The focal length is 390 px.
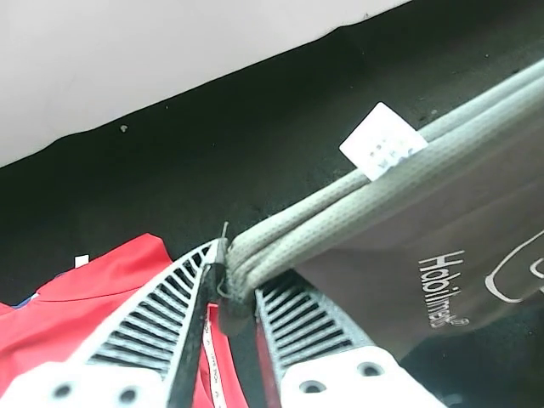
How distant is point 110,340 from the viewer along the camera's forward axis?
83 mm

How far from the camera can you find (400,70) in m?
0.568

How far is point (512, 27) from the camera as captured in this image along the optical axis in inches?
22.39

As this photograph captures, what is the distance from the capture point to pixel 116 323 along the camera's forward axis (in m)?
0.088

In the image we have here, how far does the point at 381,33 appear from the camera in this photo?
1.830 ft

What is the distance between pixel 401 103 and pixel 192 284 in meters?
0.534

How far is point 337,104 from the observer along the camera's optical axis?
1.857 ft

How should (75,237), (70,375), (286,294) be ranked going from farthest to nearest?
1. (75,237)
2. (286,294)
3. (70,375)

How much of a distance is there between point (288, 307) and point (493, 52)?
630mm

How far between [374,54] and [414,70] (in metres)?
0.064

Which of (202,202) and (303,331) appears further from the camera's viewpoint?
(202,202)

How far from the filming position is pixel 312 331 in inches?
3.54

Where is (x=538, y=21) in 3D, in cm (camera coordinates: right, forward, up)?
(41.1, 57.0, 26.4)

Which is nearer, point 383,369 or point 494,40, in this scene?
point 383,369

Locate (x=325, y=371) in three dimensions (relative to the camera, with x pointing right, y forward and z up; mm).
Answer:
(12, 75, -34)

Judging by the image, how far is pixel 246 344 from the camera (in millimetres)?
421

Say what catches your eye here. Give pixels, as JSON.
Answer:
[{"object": "white label", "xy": [382, 141]}]

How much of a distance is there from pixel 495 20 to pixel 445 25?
3.00 inches
